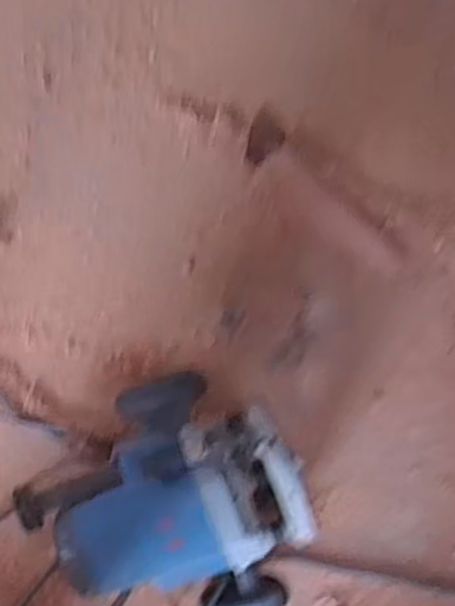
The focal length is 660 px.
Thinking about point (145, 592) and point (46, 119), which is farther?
point (46, 119)

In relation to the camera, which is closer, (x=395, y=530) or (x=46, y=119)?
(x=395, y=530)

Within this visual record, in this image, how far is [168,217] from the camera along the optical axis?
842mm

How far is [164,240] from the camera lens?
0.84 metres

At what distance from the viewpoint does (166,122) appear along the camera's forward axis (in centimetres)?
86.7

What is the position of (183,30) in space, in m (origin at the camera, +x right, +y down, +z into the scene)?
(-0.059, -0.368, 0.896)

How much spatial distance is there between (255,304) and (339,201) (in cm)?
17.3

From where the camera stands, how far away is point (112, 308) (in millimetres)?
816

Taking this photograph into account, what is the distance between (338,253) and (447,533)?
0.36 m

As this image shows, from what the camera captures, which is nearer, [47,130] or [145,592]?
[145,592]

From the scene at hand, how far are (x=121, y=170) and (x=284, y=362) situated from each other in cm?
32.1

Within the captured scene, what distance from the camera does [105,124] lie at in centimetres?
86.3

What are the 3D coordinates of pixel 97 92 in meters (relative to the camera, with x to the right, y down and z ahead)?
(-0.172, -0.278, 0.870)

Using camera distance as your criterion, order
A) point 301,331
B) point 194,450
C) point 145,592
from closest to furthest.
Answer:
point 194,450 → point 145,592 → point 301,331

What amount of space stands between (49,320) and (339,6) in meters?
0.57

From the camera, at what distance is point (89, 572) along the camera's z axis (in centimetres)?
65.2

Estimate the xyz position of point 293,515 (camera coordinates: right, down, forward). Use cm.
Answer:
(6.4, 20.8, 64.5)

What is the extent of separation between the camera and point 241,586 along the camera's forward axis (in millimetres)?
713

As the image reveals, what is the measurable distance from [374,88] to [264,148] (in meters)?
0.16

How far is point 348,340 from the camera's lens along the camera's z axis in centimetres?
81.4

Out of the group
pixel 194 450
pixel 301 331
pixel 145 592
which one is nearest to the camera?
pixel 194 450

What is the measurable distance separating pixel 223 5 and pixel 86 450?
62.0cm

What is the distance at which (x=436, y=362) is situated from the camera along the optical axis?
0.80 m
